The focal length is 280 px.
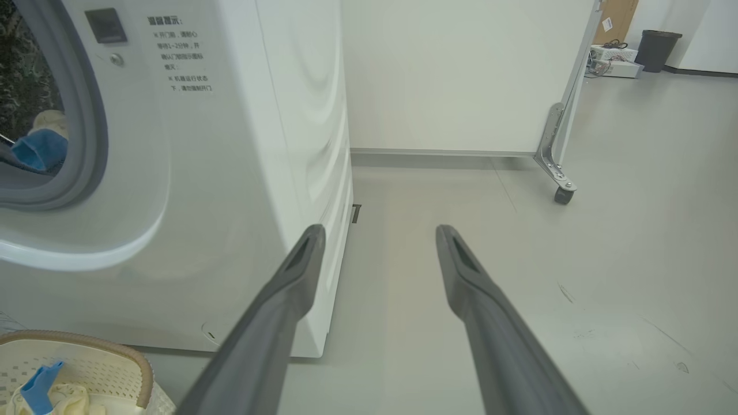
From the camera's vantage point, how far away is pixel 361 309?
1.496ft

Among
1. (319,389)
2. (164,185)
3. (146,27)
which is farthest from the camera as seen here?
(319,389)

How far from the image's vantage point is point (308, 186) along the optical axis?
29.8cm

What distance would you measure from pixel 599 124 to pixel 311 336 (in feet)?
4.502

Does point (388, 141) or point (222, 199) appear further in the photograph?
point (388, 141)

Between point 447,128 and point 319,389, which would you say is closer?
point 319,389

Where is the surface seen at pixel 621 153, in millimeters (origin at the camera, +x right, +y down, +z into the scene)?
(806, -245, 884)

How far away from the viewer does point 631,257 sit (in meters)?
0.526

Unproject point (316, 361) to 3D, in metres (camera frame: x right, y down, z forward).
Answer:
(-0.070, 0.180, 0.389)

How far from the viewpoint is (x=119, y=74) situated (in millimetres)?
171

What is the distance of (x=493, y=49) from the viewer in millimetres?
603

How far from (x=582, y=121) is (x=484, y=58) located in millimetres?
823

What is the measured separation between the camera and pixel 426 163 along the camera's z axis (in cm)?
86.2

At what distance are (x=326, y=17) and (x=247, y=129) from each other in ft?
0.945

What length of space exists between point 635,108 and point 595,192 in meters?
1.026

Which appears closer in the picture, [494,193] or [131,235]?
[131,235]

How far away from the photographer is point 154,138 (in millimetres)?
195

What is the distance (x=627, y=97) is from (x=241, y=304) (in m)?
2.070

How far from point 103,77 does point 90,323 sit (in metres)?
0.330

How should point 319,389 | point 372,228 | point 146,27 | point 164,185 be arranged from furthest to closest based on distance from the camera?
point 372,228 > point 319,389 > point 164,185 > point 146,27

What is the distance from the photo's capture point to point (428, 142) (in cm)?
73.7

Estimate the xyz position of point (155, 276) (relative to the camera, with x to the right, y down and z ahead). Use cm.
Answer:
(-20.7, 4.5, 27.5)

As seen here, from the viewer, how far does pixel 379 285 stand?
49.5 cm
